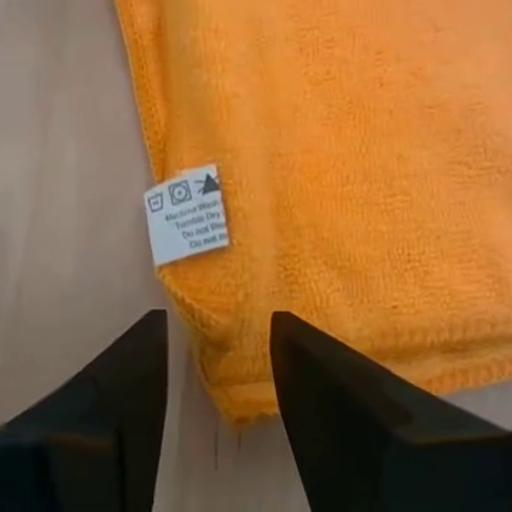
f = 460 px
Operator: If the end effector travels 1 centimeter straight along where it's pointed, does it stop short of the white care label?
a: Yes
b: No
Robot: a
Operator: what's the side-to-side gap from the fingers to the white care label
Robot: Left: 1.0 centimeters.
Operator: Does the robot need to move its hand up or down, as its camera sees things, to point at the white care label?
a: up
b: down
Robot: a
